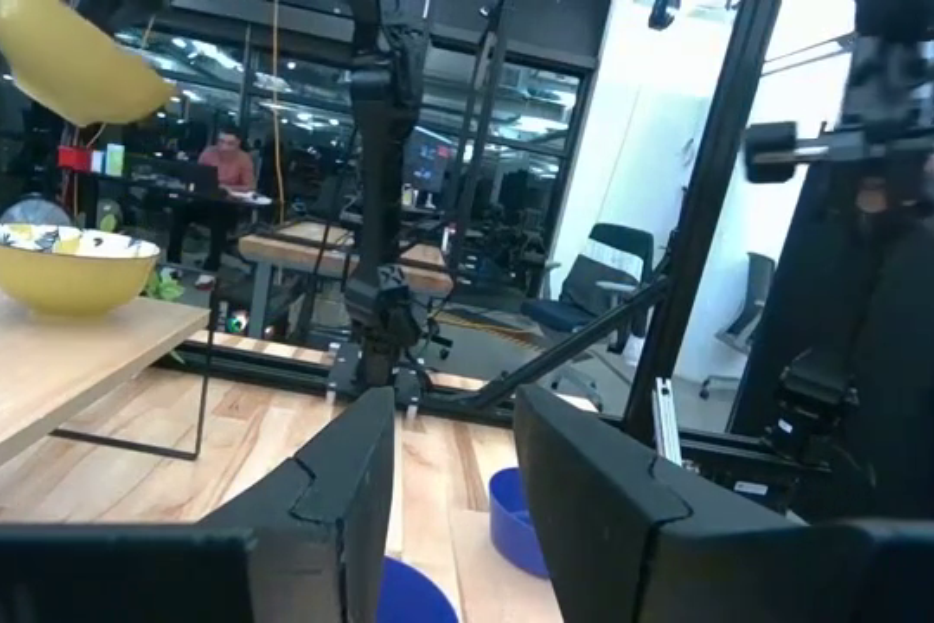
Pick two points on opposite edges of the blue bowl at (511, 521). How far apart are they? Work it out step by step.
Physical size ≈ 9.1 cm
Opposite edges: (496, 475), (524, 570)
Size in pixels = √((524 - 496)² + (570 - 475)²) = 99 px
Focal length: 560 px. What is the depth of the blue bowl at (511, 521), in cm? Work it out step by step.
Depth = focal length · physical size / size in pixels = 560 · 9.1 / 99 = 51.5 cm
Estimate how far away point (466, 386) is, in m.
0.851
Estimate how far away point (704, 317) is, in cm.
372.7
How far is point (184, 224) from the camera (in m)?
3.649
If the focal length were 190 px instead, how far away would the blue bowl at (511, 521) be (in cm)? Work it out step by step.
Depth = focal length · physical size / size in pixels = 190 · 9.1 / 99 = 17.5 cm
